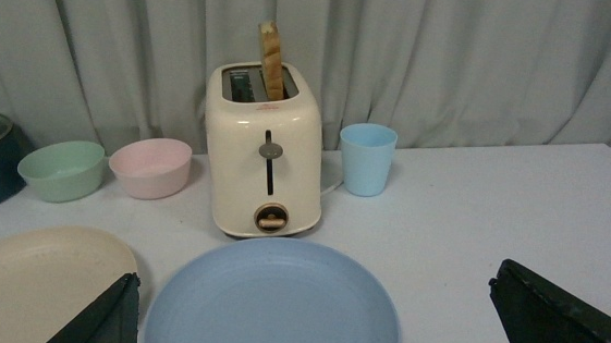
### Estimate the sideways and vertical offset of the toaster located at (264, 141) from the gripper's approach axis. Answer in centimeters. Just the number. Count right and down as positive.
[-0.8, 12.5]

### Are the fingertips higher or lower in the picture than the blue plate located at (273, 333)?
Higher

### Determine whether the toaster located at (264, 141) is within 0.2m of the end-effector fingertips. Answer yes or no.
No

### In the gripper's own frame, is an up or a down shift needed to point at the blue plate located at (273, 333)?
down

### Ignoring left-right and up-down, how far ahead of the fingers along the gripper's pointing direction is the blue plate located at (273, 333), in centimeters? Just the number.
19.6

